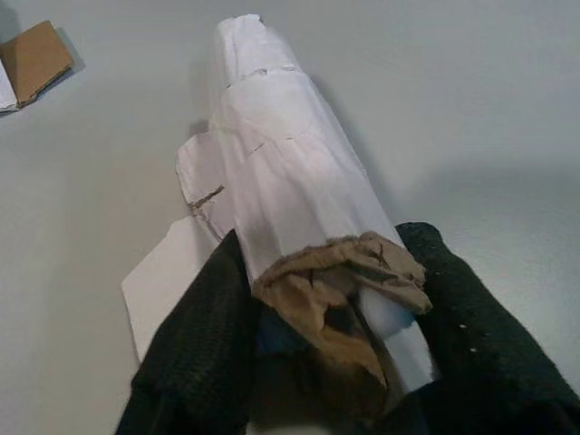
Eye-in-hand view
### Estimate how far from the lens the crumpled brown scrap at column 335, row 281 is.
Maybe 6.6 cm.

### Where along the depth axis is the spot at pixel column 494, row 269, counting from the camera?
Roughly 10.0 cm.

### Depth check: which is nearer the camera, the spot at pixel column 4, row 281 or the spot at pixel column 159, row 348?
The nearer one is the spot at pixel column 159, row 348.

### How far is the crumpled brown scrap at column 335, row 281 located from the spot at pixel column 543, row 270?
Roughly 6.8 cm.

